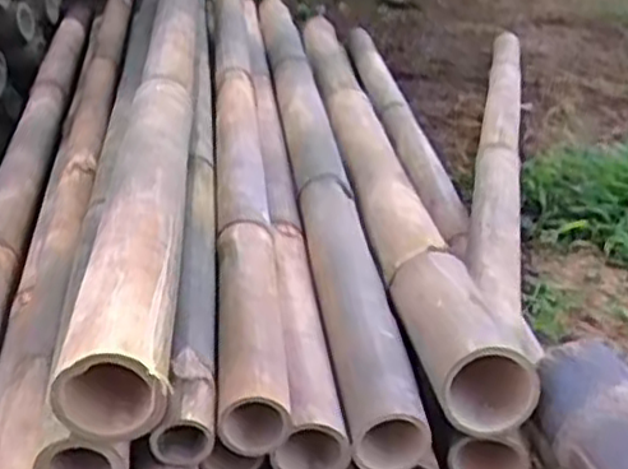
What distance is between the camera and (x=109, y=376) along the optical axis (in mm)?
565

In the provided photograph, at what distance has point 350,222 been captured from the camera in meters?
1.021

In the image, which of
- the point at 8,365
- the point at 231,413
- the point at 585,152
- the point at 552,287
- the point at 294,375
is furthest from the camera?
the point at 585,152

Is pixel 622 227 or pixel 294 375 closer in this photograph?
pixel 294 375

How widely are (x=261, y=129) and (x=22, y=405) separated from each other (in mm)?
656

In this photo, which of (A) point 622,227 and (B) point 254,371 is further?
(A) point 622,227

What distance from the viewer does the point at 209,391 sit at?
0.662m

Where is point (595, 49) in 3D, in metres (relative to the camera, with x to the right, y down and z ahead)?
(0.717, -0.473, 2.214)

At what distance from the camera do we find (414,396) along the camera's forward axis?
711 millimetres

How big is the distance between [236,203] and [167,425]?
374 millimetres

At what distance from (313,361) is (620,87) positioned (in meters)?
1.486

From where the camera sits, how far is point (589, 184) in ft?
4.837

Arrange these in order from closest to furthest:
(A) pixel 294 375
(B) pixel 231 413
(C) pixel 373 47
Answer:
(B) pixel 231 413
(A) pixel 294 375
(C) pixel 373 47

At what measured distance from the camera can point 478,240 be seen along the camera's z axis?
1098mm

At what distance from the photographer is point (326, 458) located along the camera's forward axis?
703 mm

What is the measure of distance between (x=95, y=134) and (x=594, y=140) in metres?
0.993

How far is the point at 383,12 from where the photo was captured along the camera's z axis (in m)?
2.831

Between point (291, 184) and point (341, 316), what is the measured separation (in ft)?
1.007

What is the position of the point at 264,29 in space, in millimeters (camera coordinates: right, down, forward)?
(-110, -455, 1897)

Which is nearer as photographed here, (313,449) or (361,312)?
(313,449)

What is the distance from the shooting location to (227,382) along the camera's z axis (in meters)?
0.678

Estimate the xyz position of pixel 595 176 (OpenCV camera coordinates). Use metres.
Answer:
(0.485, -0.100, 1.491)

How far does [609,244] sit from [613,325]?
201mm
